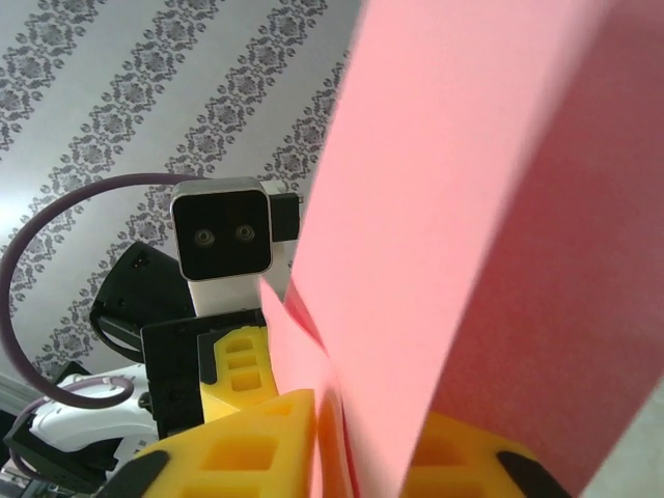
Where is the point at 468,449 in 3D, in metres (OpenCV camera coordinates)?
(0.021, 0.031, 0.064)

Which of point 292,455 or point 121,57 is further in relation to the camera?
point 121,57

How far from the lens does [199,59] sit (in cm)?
66.1

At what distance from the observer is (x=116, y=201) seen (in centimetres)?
67.0

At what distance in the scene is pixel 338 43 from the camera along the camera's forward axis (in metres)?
0.693

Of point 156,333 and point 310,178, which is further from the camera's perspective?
point 310,178

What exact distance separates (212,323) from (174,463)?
0.416 ft

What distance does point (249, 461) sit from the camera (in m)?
0.069

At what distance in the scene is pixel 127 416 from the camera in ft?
1.232

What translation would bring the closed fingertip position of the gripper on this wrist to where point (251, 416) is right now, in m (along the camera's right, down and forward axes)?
(-0.016, -0.005, -0.018)

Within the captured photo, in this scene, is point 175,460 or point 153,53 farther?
point 153,53

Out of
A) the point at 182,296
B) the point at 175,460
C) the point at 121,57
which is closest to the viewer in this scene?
the point at 175,460

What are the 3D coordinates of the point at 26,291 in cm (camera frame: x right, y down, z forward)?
(-50.5, 6.2, 66.6)

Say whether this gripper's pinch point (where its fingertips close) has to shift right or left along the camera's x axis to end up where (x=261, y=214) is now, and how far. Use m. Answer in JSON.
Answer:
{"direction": "left", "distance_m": 0.031}

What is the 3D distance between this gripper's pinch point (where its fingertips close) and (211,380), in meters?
0.069

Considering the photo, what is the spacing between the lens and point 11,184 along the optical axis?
63.4cm

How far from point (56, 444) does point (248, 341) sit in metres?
0.375

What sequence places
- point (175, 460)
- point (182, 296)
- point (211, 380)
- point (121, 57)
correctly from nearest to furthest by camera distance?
point (175, 460)
point (211, 380)
point (182, 296)
point (121, 57)

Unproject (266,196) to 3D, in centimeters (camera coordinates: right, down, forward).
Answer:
(-2.8, -2.4, 17.1)

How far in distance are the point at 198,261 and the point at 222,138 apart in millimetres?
562

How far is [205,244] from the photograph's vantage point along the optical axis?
17.0cm

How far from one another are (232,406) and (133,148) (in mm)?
641

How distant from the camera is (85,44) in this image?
24.76 inches

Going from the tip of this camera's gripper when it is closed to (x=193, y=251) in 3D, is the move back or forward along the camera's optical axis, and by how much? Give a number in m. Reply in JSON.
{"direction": "forward", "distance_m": 0.076}

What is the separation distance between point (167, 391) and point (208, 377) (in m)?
0.043

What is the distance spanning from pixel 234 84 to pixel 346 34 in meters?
0.208

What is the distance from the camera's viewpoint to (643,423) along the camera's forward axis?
34.3cm
